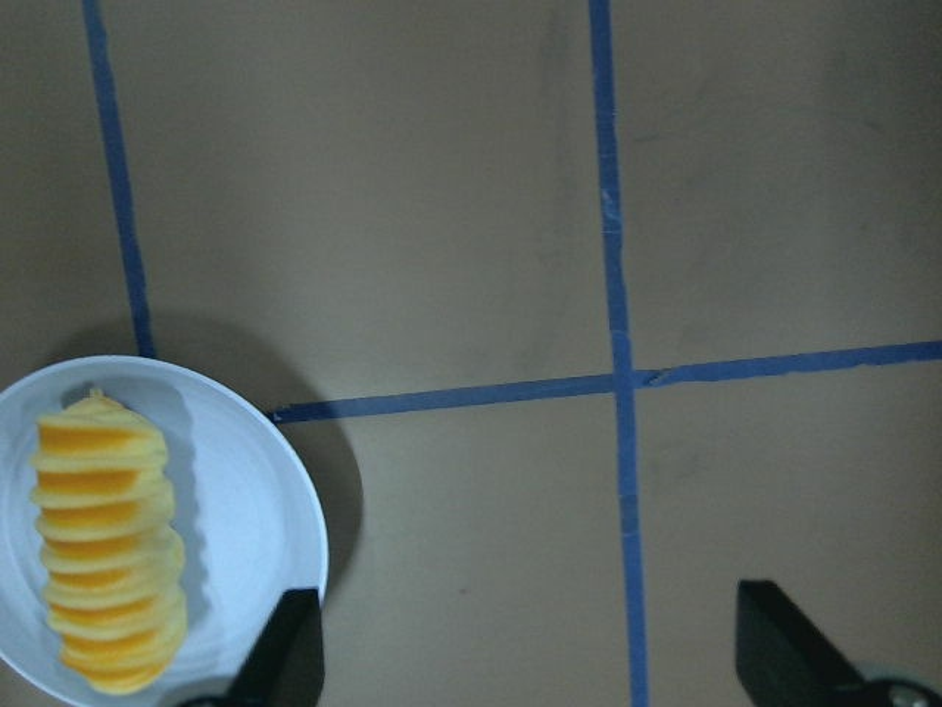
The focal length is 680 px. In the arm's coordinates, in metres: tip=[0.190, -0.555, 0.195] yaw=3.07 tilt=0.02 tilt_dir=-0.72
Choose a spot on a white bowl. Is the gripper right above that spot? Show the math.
White bowl: at (250, 519)
Going straight down, the gripper lands at: (505, 426)
Error right in the image ~ -0.139 m
Error up in the image ~ -0.048 m
Image right, in the arm's axes = (cos(yaw), sin(yaw)) = (cos(3.07), sin(3.07)) = (-0.997, 0.072)
Image up, in the arm's axes = (-sin(yaw), cos(yaw)) = (-0.072, -0.997)
Move = error right * image right + error up * image up = -0.139 * (-0.997, 0.072) + (-0.048) * (-0.072, -0.997) = (0.142, 0.038) m
New position = tip + move = (0.190, -0.555) + (0.142, 0.038) = (0.332, -0.517) m
Distance to move = sqrt(0.142**2 + 0.038**2) = 0.147 m
Lined up (within 0.02 m)? 0.147 >= 0.02, so no
